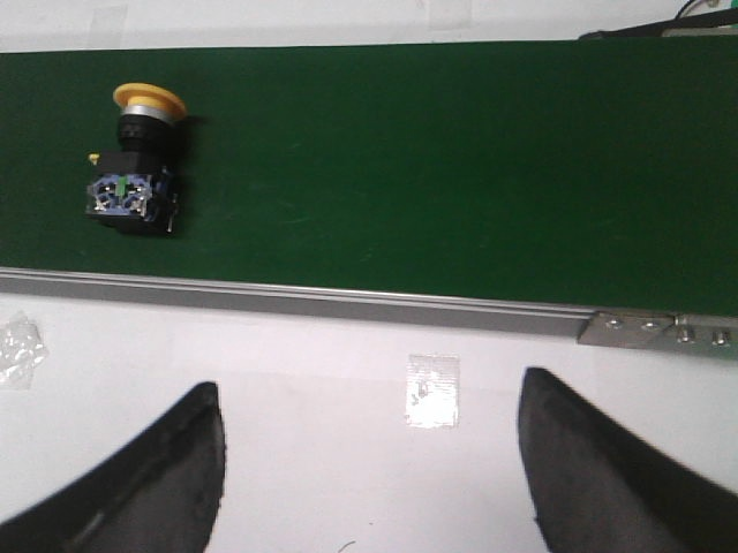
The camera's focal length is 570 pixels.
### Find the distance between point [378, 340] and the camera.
About 35.6 centimetres.

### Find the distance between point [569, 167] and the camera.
About 29.3 centimetres.

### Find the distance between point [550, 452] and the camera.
About 9.7 centimetres.

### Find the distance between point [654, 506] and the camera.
About 6.8 centimetres.

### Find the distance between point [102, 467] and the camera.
About 8.2 centimetres.

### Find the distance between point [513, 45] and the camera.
About 32.1 centimetres.

